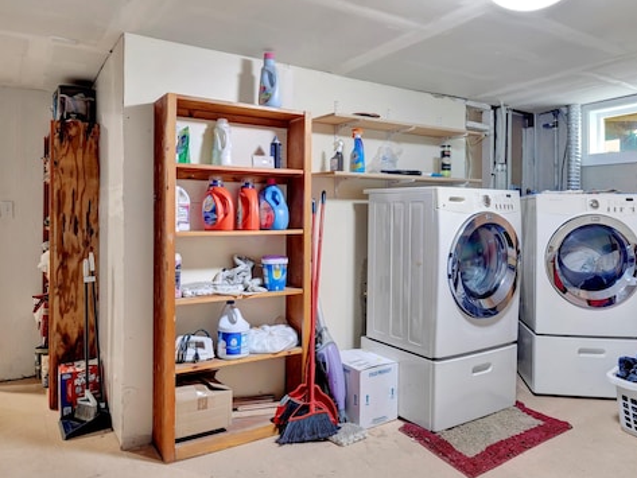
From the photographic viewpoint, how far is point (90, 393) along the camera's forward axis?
3.08 metres

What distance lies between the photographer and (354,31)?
254cm

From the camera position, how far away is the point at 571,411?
9.87 ft

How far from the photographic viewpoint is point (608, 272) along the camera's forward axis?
10.6ft

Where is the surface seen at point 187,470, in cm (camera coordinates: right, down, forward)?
(-62, 111, 245)

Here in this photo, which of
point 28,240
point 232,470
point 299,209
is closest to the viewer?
point 232,470

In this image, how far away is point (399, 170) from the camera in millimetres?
3485

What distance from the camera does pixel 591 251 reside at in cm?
330

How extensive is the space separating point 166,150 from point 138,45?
653mm

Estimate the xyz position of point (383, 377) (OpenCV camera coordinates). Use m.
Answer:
(0.39, 0.82, 2.92)

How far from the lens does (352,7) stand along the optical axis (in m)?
2.25

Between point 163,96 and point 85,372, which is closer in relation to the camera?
point 163,96

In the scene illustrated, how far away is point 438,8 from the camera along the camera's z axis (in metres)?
2.23

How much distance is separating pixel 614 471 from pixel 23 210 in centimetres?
417

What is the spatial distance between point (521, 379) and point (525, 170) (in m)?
1.97

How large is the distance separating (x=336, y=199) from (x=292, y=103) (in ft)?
2.29

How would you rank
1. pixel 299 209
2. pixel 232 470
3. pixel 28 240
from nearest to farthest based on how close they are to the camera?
1. pixel 232 470
2. pixel 299 209
3. pixel 28 240

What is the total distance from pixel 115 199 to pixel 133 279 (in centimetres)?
46

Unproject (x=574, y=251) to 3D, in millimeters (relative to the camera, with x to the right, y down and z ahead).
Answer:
(1768, 83, 3303)

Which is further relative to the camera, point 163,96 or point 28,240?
point 28,240

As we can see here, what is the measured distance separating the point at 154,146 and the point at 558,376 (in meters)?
2.91

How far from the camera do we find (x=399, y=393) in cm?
301
